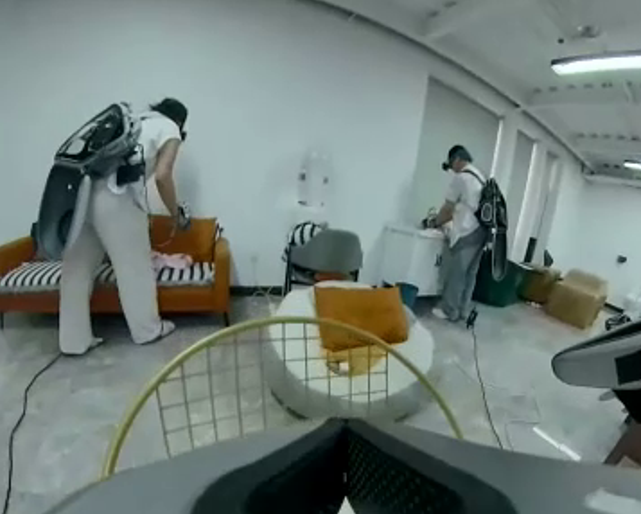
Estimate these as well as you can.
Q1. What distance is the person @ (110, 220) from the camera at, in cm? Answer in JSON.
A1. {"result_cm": 119.0}

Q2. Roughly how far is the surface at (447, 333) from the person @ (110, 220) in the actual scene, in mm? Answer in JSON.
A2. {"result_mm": 2561}

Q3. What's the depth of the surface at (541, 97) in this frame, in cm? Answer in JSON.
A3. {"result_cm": 280.3}

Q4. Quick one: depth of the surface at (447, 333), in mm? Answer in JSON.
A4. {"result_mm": 2197}

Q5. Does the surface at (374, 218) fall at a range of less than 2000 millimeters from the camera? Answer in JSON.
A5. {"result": false}

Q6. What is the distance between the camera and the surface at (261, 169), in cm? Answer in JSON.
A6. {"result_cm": 233.8}

